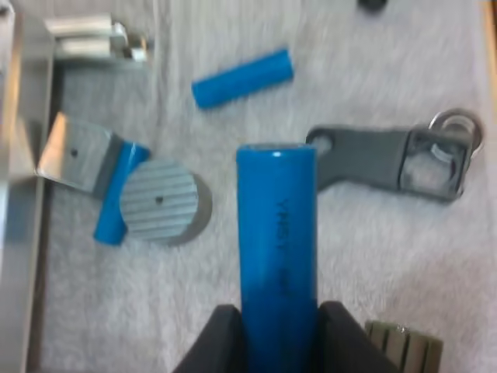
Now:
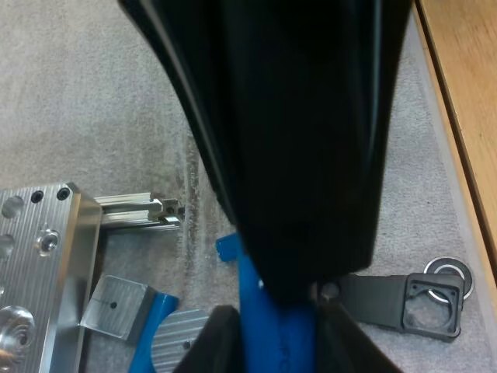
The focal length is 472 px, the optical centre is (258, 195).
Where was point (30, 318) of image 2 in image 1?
out of view
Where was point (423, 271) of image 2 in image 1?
[429, 124]
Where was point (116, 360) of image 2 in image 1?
[83, 213]
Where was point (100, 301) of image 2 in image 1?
[58, 148]
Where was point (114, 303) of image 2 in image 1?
[75, 151]
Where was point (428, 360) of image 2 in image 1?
[421, 221]
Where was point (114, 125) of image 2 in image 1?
out of view
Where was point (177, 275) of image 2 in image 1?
[147, 123]
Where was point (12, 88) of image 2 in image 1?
out of view
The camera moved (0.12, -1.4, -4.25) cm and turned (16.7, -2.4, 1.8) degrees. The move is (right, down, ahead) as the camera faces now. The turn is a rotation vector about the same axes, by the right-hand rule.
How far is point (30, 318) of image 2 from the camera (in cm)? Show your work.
In image 1: out of view, so can't triangulate
Depth: about 31.6 cm
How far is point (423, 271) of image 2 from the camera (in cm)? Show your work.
In image 1: (429, 124)
Lens distortion: small
Without the rotation = (429, 124) rotated by (-16.7, 2.4, -1.8) degrees = (451, 257)
Shift in x = 451 - 423 = 28 px
Pixels from centre = 451 - 258 = 193 px
Depth = (focal length * move right - pixels from centre * move ahead) / shift = (472 * 0.12 - 193 * (-4.25)) / 28 = (56.64 - (-820.25)) / 28 = 876.89 / 28 = 31.3 cm
